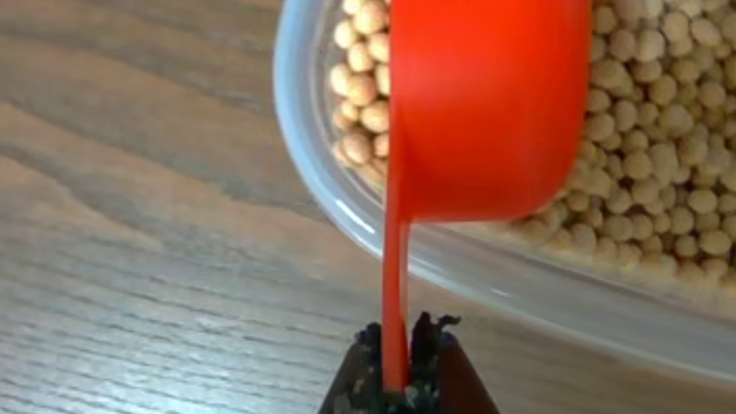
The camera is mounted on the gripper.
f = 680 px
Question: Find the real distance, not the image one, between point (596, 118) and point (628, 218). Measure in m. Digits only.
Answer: 0.027

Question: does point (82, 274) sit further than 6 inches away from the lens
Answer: yes

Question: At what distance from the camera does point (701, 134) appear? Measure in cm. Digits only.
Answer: 16.1

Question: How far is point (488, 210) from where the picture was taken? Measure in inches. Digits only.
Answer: 4.3

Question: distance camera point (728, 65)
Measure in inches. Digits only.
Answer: 6.3

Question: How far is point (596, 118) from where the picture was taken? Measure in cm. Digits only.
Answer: 15.3

